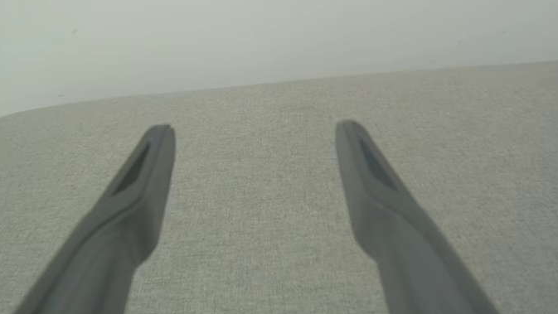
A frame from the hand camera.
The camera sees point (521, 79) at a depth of 0.429 meters.
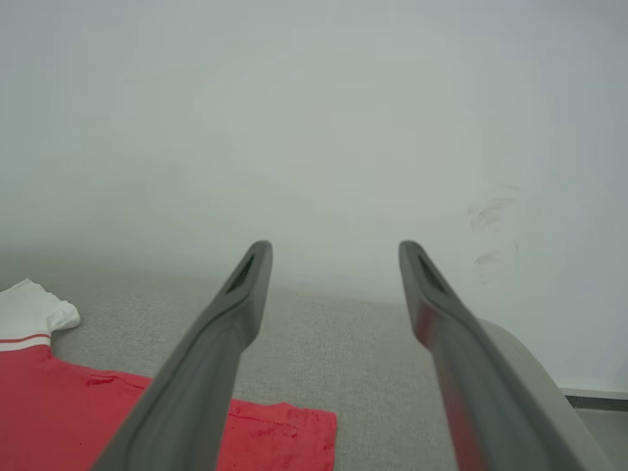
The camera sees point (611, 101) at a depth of 0.470 meters.
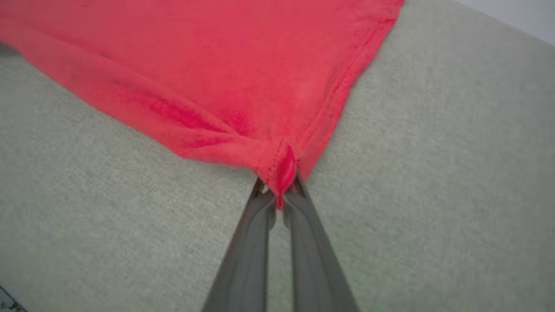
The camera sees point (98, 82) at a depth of 0.160 meters.
